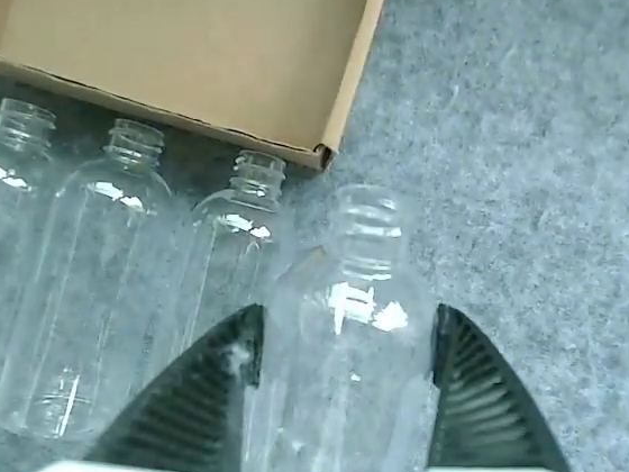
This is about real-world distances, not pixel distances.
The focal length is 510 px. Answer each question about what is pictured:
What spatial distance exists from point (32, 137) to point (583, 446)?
246 millimetres

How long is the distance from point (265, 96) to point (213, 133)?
36 mm

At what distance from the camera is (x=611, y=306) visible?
20.7cm

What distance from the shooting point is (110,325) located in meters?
0.21

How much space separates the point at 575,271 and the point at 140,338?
0.18 m

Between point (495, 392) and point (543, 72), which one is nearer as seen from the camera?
point (495, 392)

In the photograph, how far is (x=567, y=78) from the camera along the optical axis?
213mm

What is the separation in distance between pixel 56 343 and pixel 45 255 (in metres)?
0.04

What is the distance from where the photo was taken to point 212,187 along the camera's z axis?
21.2 centimetres

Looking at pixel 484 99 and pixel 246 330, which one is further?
pixel 484 99

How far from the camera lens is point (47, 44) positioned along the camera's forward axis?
0.700 ft

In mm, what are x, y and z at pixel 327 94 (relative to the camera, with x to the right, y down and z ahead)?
(5, -59, 212)

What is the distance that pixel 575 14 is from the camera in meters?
0.21

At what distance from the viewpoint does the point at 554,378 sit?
206 millimetres

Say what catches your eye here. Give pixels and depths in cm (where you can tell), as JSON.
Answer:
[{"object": "cardboard box", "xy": [193, 25], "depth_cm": 21.5}, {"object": "clear bottle", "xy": [349, 329]}]

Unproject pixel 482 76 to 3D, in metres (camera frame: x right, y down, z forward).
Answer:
(0.072, -0.068, 0.213)

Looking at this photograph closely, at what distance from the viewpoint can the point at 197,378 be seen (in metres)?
0.10
